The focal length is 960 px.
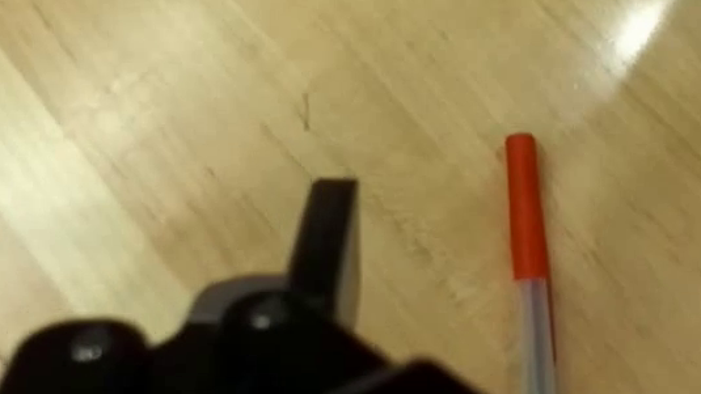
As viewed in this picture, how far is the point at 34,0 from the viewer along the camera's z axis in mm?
292

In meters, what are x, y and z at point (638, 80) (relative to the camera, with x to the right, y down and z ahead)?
(0.087, -0.035, 0.283)

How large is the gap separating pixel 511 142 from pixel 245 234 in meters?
0.08

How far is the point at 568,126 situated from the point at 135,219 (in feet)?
0.42

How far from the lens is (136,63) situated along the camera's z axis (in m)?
0.29

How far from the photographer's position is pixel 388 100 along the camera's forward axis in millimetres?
284

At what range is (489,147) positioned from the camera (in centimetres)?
28.0

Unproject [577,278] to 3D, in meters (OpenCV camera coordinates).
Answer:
(0.065, 0.023, 0.272)

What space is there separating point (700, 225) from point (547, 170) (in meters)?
0.05

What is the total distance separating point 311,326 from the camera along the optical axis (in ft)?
0.37

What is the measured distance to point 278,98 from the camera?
0.28 meters

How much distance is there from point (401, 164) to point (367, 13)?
0.05 m

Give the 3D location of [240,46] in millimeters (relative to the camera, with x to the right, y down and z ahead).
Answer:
(-32, -45, 288)

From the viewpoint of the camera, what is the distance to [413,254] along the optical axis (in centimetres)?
27.5

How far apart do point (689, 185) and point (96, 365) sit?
21.4 cm

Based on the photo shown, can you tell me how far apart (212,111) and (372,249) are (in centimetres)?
6.2

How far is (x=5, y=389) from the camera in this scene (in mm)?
105

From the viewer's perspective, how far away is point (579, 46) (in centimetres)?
28.6
